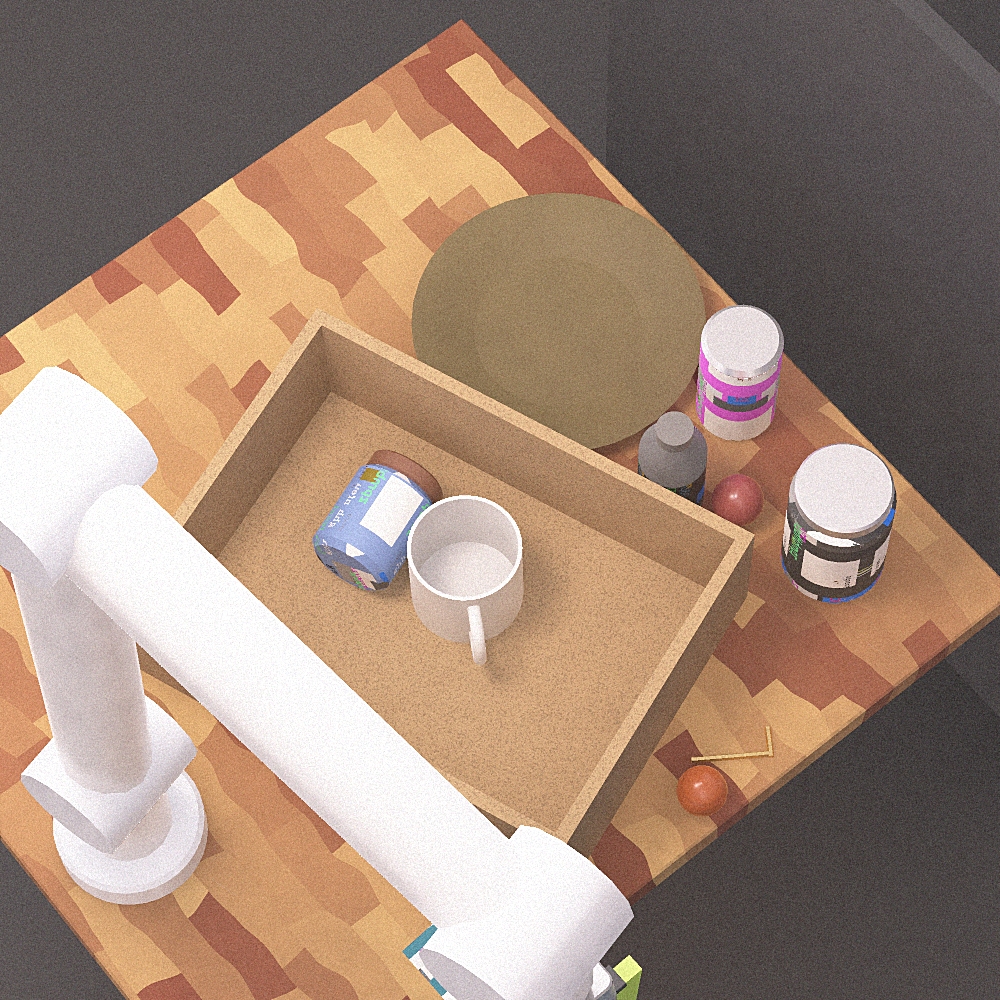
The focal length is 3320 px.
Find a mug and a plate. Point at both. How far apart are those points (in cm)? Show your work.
Mug: pixel (466, 570), depth ≈ 269.1 cm
Plate: pixel (563, 314), depth ≈ 279.3 cm
Difference across the image ≈ 22.8 cm
Depth difference = 279.3 - 269.1 = 10.2 cm
Distance = sqrt(difference across the image^2 + depth difference^2) = sqrt(22.8^2 + 10.2^2) = 25.0 cm
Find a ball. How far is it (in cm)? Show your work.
Location: (702, 791)
Opposite edges: (687, 771), (716, 810)
Size in the image = sqrt((716 - 687)^2 + (810 - 771)^2) = 49 px
True size ≈ 3.8 cm
Depth = focal length * true size / size in the image = 3320 * 3.8 / 49 = 257.5 cm
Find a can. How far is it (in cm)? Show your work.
Location: (739, 372)
Opposite edges: (699, 368), (779, 377)
Size in the image = sqrt((779 - 699)^2 + (377 - 368)^2) = 81 px
True size ≈ 6.4 cm
Depth = focal length * true size / size in the image = 3320 * 6.4 / 81 = 262.3 cm
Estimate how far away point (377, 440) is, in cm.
274.6
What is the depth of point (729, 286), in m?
3.310
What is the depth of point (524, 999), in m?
1.956
